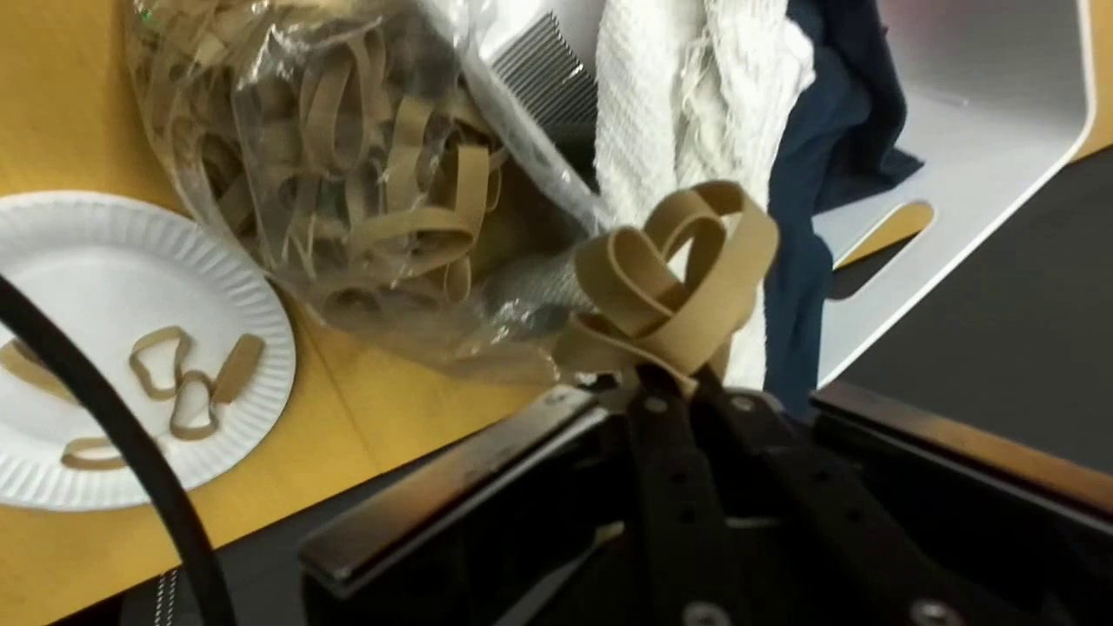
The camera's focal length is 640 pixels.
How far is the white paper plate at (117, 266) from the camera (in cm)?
39.7
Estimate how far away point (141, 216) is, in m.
0.37
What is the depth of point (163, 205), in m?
0.38
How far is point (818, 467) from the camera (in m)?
0.10
